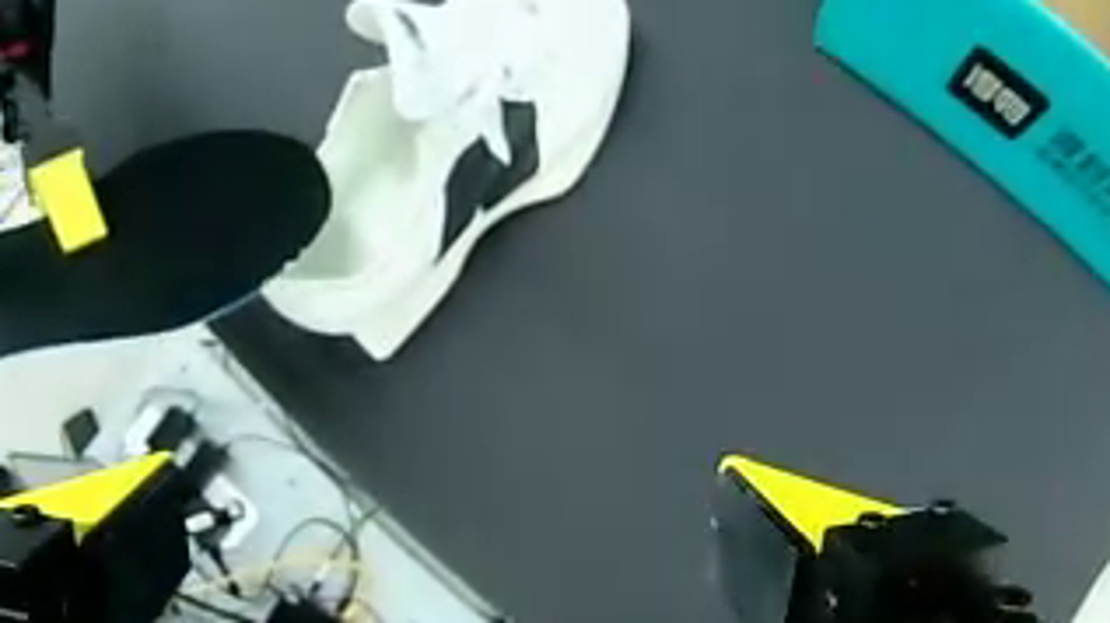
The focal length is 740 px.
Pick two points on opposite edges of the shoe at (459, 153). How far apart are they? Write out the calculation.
Actual size ~ 15.3 cm
Edges: (335, 116), (572, 188)
Size in the image = sqrt((572 - 335)**2 + (188 - 116)**2) = 248 px
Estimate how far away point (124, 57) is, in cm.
58.3
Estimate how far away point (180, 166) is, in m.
0.339
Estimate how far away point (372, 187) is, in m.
0.429
